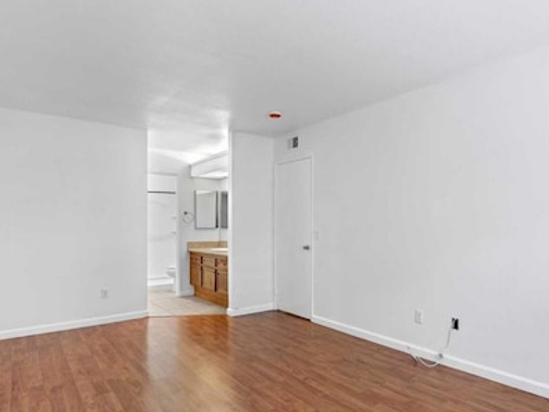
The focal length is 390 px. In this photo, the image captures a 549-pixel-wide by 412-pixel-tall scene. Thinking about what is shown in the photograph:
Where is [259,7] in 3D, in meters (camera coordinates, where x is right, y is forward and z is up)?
(-0.07, 2.35, 1.14)

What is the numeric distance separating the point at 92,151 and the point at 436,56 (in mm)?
4021

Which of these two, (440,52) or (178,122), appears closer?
(440,52)

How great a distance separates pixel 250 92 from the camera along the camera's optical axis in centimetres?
376

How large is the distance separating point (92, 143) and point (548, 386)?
5204 millimetres

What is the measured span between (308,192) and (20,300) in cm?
344

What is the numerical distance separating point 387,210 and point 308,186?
1.36 meters

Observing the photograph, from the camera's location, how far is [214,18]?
250 cm

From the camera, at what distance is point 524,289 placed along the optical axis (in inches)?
105

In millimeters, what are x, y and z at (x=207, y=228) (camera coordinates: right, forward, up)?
(-1229, 7572, -438)

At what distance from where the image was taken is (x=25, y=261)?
461 centimetres

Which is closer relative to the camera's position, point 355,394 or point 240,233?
point 355,394

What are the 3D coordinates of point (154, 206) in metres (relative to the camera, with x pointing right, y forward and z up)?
(-2.28, 7.94, -0.02)

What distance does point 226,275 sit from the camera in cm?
573

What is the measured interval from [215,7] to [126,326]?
3.83 meters

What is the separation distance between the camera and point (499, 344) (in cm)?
280

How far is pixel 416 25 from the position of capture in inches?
96.3

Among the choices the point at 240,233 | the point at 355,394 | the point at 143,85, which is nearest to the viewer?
the point at 355,394

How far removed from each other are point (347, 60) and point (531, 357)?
2.60 meters

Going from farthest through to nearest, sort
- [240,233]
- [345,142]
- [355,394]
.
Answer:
[240,233]
[345,142]
[355,394]

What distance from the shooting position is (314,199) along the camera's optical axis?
15.9 feet

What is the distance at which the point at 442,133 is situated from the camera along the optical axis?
3318 millimetres

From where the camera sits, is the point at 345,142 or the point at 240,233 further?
the point at 240,233
